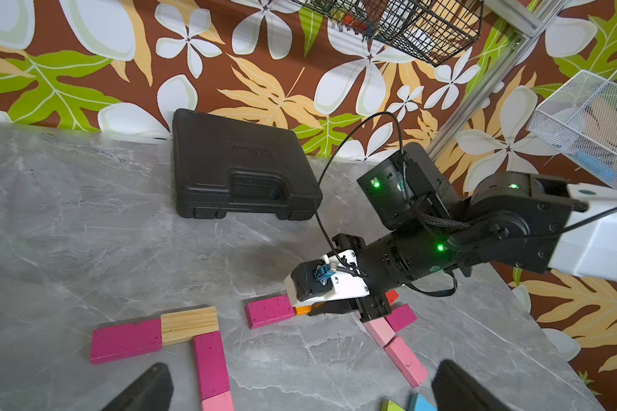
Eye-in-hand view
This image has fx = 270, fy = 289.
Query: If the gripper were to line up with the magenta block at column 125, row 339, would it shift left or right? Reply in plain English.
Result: I'd say left.
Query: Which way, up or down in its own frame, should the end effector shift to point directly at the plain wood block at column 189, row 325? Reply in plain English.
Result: It's down in the gripper's frame.
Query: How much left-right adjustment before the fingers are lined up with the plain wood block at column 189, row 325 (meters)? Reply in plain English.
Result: Just about 0.127 meters left.
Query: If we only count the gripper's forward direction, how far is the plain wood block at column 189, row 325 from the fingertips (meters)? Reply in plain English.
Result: About 0.162 meters.
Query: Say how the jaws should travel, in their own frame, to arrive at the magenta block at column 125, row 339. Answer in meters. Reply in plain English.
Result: Go 0.177 meters left, 0.131 meters down and 0.132 meters forward.
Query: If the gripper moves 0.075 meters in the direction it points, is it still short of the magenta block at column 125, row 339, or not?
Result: Yep
